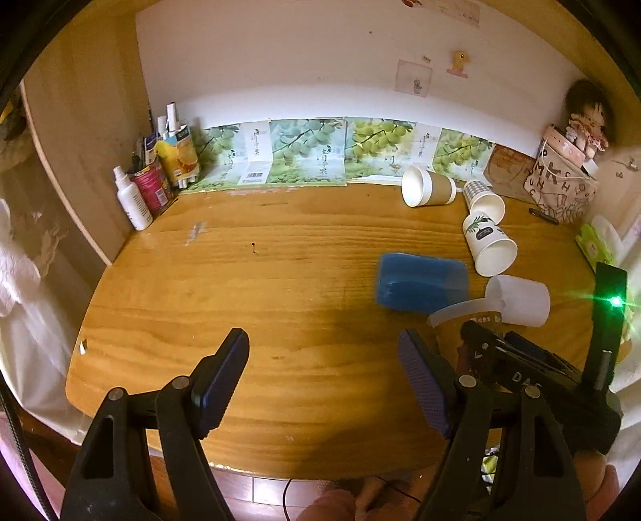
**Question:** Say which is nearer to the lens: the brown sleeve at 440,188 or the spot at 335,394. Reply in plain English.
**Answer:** Between the brown sleeve at 440,188 and the spot at 335,394, the one more in the foreground is the spot at 335,394.

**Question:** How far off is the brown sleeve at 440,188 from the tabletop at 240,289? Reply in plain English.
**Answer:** The Euclidean distance from the tabletop at 240,289 to the brown sleeve at 440,188 measures 347 millimeters.

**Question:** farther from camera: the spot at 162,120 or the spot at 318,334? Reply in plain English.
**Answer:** Seen from the camera, of the spot at 162,120 and the spot at 318,334 the further one is the spot at 162,120.

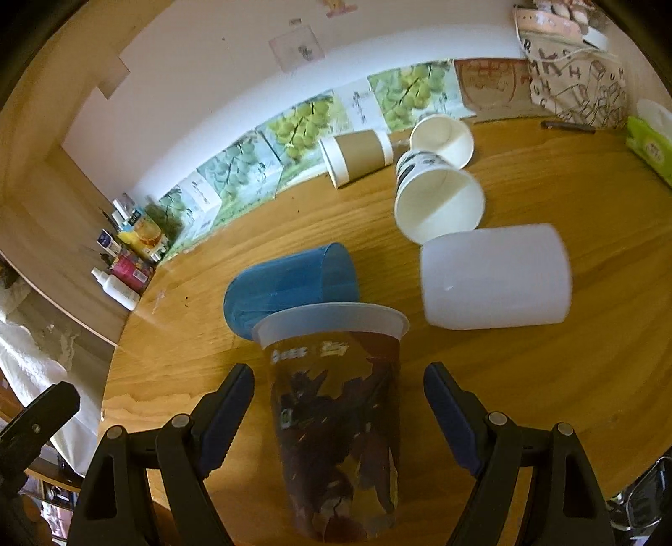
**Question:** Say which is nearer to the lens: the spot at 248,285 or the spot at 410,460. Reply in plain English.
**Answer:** Between the spot at 248,285 and the spot at 410,460, the one more in the foreground is the spot at 410,460.

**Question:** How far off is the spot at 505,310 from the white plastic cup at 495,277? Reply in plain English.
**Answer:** The Euclidean distance from the white plastic cup at 495,277 to the spot at 505,310 measures 20 millimeters.

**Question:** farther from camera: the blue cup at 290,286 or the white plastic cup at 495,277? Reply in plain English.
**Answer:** Seen from the camera, of the blue cup at 290,286 and the white plastic cup at 495,277 the further one is the blue cup.

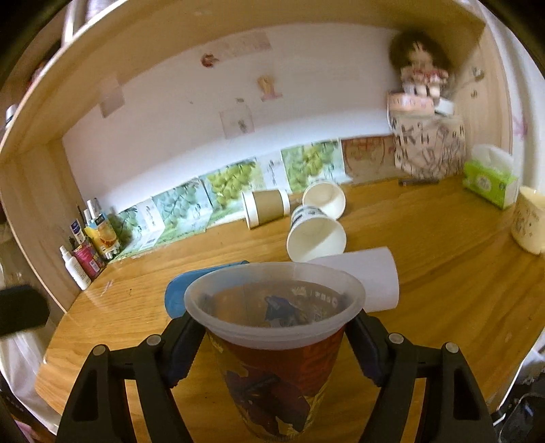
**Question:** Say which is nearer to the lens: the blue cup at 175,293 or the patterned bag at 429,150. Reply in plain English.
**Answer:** Between the blue cup at 175,293 and the patterned bag at 429,150, the one more in the foreground is the blue cup.

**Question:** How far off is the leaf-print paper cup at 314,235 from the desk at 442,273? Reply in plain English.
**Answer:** The Euclidean distance from the desk at 442,273 to the leaf-print paper cup at 314,235 measures 171 millimeters.

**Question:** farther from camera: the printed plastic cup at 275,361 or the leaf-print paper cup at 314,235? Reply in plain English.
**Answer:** Seen from the camera, of the printed plastic cup at 275,361 and the leaf-print paper cup at 314,235 the further one is the leaf-print paper cup.

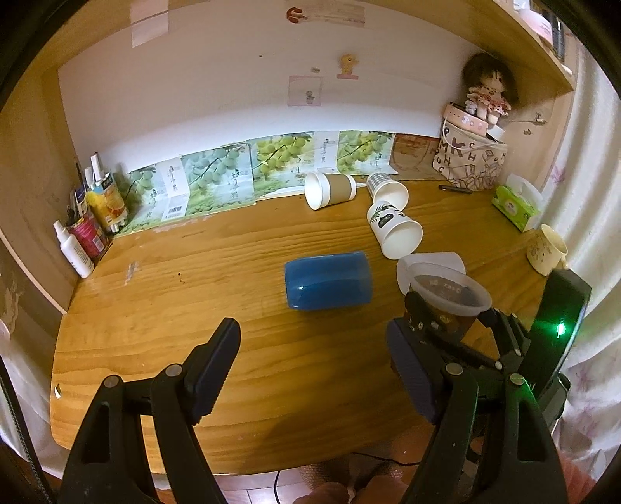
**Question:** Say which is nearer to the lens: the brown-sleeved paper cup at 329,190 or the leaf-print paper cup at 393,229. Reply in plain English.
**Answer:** Between the brown-sleeved paper cup at 329,190 and the leaf-print paper cup at 393,229, the one more in the foreground is the leaf-print paper cup.

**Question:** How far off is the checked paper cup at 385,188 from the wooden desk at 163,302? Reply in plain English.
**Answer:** The Euclidean distance from the wooden desk at 163,302 to the checked paper cup at 385,188 measures 417 millimeters.

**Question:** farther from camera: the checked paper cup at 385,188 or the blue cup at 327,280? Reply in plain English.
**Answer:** Seen from the camera, of the checked paper cup at 385,188 and the blue cup at 327,280 the further one is the checked paper cup.

